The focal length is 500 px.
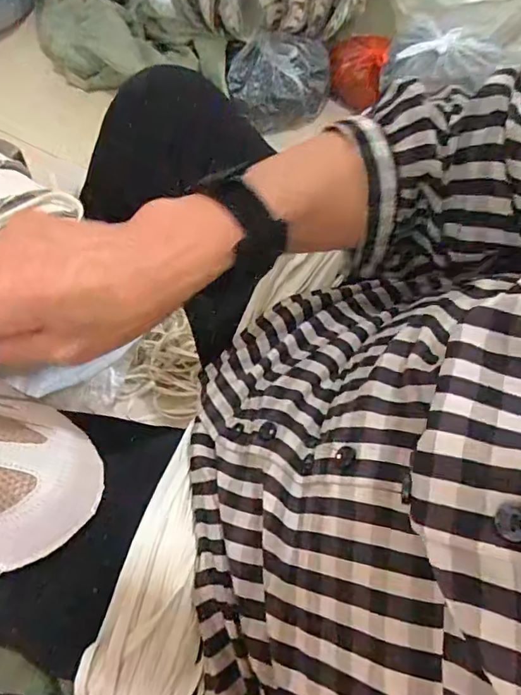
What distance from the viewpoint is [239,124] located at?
49.4 cm

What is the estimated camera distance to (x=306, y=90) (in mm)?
980

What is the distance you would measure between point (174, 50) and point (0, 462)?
0.999 metres

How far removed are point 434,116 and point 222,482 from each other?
0.819ft

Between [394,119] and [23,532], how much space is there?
12.35 inches

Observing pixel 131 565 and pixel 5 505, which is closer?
pixel 5 505

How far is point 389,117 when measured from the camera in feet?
0.965

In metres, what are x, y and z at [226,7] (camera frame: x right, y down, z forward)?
(-0.066, -0.634, 0.905)

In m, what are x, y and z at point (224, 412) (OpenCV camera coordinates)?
(-0.026, 0.044, 0.343)

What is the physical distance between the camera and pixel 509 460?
0.589 ft

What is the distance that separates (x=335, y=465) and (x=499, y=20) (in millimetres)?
1167

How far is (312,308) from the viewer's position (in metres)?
0.392

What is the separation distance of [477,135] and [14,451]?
309 millimetres

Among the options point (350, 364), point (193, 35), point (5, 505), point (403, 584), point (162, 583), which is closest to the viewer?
point (403, 584)

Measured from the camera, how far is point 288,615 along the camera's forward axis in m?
0.253

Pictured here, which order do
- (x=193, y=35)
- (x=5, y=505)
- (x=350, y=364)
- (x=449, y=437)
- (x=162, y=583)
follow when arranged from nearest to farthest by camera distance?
(x=449, y=437)
(x=5, y=505)
(x=162, y=583)
(x=350, y=364)
(x=193, y=35)

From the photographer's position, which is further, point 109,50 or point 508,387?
point 109,50

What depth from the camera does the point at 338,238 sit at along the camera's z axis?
316 millimetres

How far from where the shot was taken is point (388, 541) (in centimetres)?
23.1

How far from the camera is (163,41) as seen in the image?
101.0cm

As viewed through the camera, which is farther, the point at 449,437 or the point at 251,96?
the point at 251,96

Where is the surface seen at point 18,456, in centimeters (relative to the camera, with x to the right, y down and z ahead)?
(-13.8, 6.2, 27.7)

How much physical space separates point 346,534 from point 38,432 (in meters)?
0.188
